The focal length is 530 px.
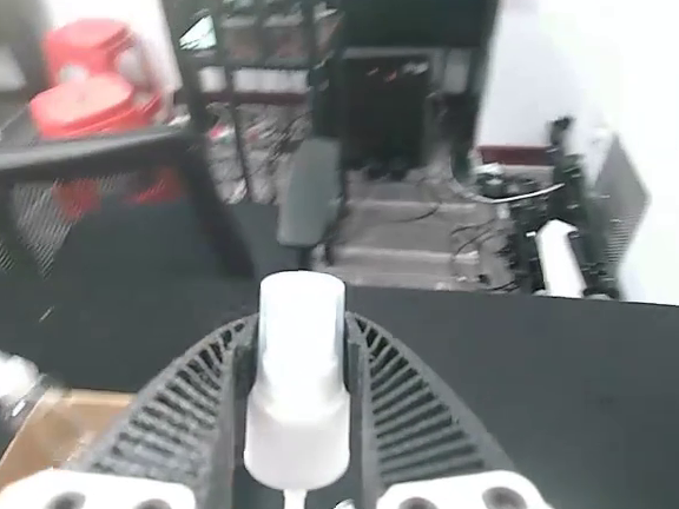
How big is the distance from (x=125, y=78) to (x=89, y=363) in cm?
173.5

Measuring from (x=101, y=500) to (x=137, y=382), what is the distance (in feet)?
1.426

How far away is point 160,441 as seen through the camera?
9.0 cm

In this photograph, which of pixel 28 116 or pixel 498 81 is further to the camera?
pixel 28 116

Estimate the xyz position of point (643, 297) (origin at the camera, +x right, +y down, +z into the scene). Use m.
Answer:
(0.575, 0.081, 1.033)

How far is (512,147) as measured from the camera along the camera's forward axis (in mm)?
1581

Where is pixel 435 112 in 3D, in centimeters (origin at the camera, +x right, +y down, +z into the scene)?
(30.7, -45.4, 170.0)

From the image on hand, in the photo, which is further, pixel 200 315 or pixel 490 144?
pixel 490 144

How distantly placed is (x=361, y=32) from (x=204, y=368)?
1.604m

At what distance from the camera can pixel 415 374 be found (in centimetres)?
11.0

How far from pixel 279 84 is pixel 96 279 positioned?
4.934 ft

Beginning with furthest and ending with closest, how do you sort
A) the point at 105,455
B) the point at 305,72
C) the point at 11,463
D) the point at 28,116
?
1. the point at 28,116
2. the point at 305,72
3. the point at 11,463
4. the point at 105,455

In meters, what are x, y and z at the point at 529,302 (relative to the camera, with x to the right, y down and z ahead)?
(0.176, 0.044, 0.502)

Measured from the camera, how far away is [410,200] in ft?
5.209

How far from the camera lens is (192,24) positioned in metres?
1.217

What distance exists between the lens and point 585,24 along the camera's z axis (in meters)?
1.325

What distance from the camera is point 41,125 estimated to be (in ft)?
4.824

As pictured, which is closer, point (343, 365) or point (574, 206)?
point (343, 365)

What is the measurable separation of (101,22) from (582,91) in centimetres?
166.5

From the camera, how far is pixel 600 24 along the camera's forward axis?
124.0cm

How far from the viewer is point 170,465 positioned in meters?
0.085

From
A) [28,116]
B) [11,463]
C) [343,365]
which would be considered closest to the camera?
[343,365]

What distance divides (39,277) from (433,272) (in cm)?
99.5
